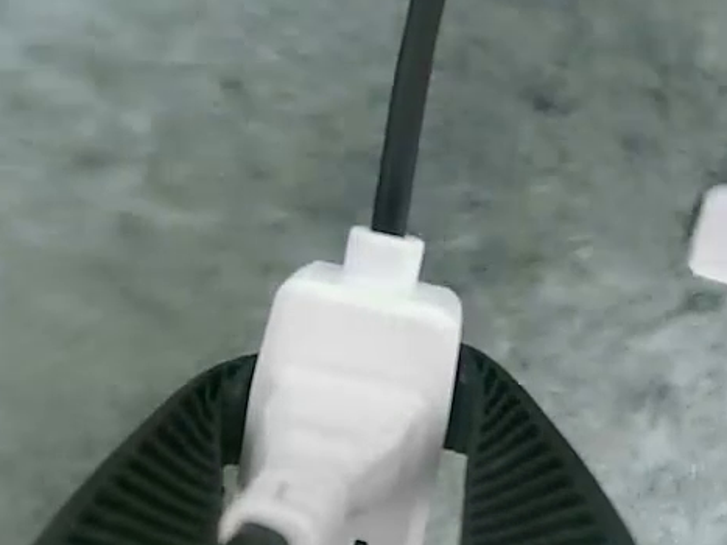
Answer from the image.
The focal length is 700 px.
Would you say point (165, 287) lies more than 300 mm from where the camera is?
No
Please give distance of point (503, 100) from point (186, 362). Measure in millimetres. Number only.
94
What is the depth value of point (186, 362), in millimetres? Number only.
165
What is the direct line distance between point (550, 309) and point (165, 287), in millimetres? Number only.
91
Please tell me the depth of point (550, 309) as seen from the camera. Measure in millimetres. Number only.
172
